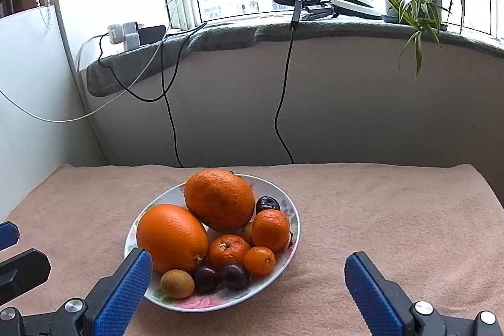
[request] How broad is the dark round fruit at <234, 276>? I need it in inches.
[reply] 1
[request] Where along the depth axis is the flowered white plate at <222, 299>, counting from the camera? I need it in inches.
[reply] 8
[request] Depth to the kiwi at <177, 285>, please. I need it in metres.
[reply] 0.19
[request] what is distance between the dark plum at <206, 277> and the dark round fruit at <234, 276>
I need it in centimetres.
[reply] 3
